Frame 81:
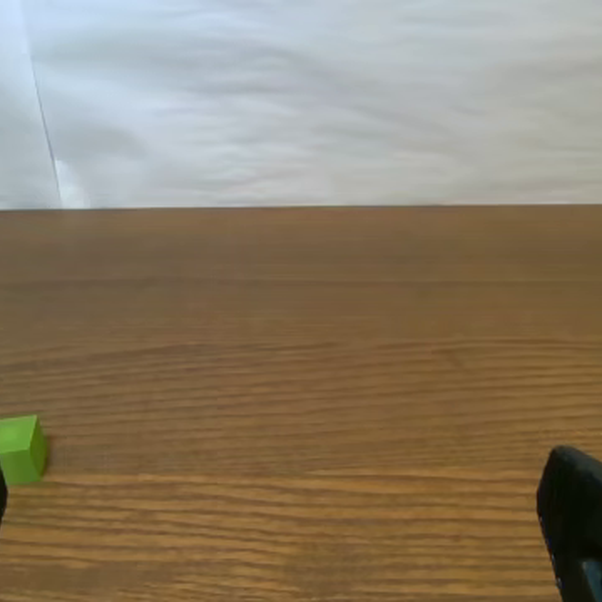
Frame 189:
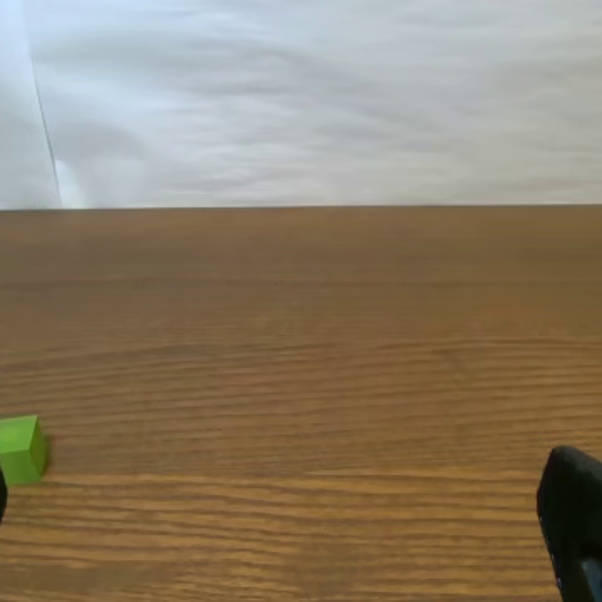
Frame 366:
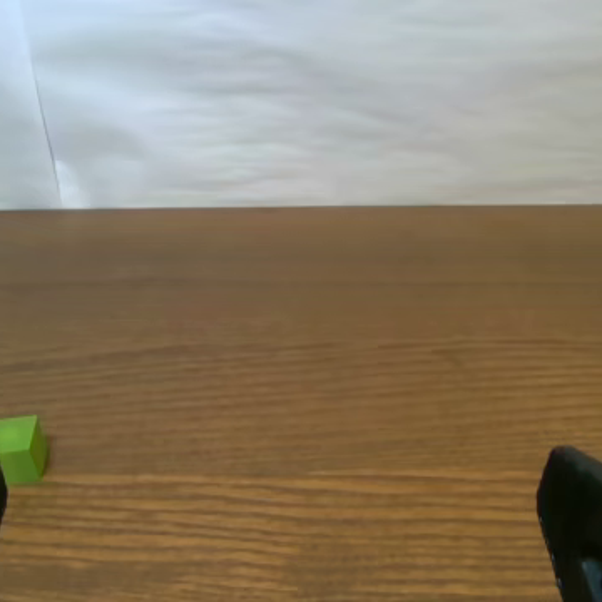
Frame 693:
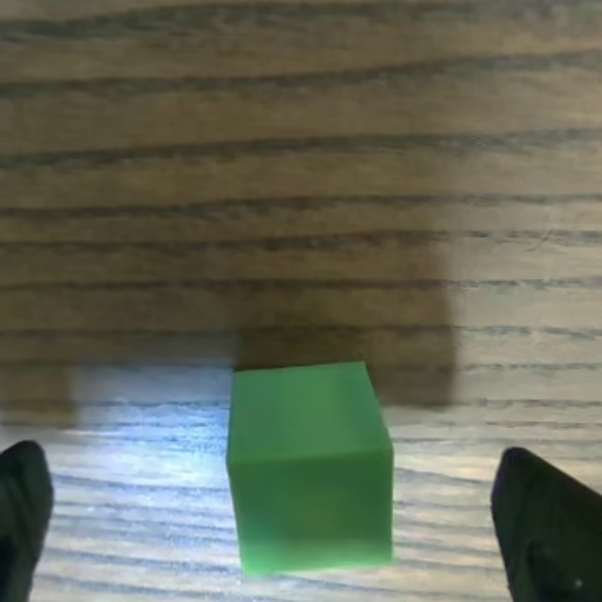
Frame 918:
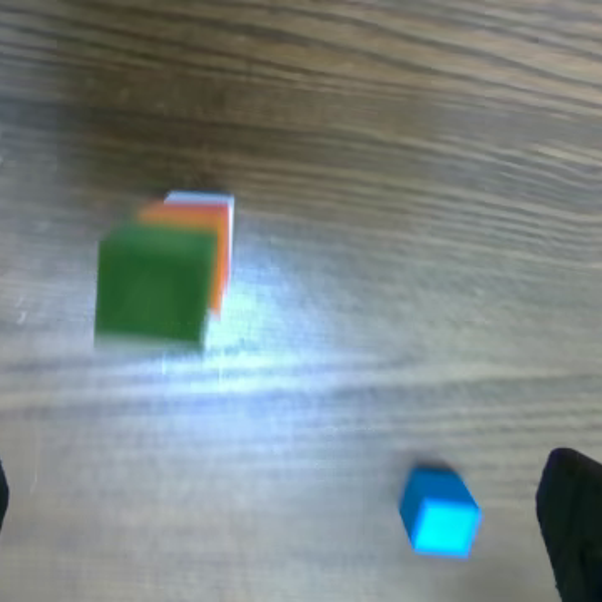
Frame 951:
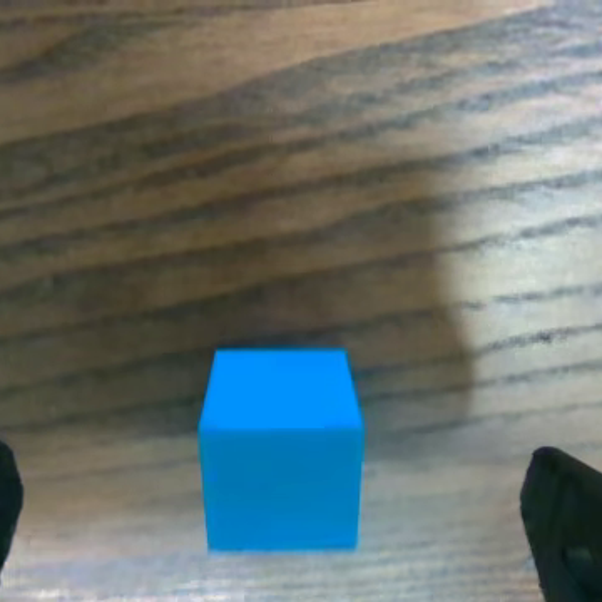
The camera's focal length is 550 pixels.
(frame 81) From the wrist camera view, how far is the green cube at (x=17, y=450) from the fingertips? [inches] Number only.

9.6

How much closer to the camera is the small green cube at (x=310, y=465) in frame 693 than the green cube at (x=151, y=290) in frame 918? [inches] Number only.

1.5

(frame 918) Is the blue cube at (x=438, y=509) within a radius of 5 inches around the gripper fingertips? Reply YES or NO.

NO

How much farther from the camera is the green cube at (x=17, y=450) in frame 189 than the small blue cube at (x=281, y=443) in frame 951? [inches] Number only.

8.2

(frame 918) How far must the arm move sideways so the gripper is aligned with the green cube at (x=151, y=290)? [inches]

left: 1.2

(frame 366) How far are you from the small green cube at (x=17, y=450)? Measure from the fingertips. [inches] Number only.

9.6

